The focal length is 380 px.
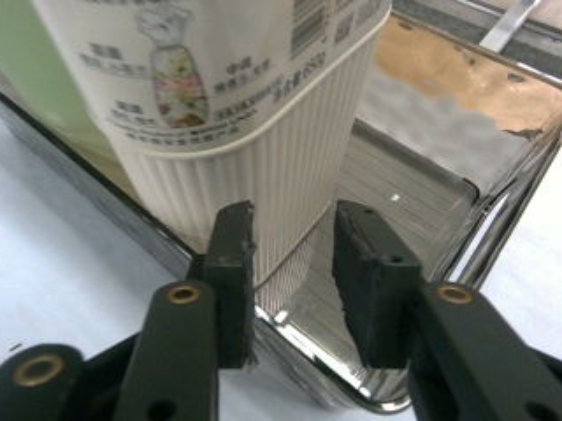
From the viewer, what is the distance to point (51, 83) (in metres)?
0.119

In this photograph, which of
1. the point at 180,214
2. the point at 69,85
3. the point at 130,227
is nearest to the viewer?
the point at 180,214

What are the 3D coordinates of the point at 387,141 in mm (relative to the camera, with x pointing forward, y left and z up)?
(240, -65, 43)

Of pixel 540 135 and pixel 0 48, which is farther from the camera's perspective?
pixel 540 135

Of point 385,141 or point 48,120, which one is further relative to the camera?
point 385,141

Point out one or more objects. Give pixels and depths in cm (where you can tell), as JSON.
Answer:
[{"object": "green bottle", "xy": [21, 60], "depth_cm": 11.4}, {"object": "cream bottle", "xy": [241, 113]}]

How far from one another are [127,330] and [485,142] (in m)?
0.203

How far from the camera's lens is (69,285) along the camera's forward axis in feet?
0.622

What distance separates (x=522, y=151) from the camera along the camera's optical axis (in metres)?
0.185

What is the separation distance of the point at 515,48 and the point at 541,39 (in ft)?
0.336

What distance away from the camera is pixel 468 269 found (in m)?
0.132

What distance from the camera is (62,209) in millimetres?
211

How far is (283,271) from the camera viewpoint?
196 mm

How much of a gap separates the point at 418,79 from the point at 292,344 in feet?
0.512

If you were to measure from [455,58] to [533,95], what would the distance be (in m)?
0.036

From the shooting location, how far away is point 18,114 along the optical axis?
0.147 m

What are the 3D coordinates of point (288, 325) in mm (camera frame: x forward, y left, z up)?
(184, -4, -55)

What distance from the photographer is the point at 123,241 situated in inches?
7.99
